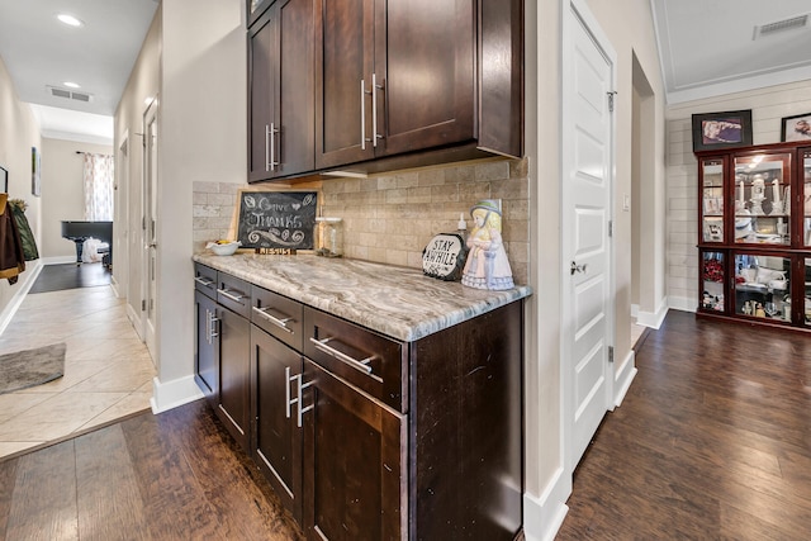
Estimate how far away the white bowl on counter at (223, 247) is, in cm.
225.6
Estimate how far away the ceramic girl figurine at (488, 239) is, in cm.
123.8
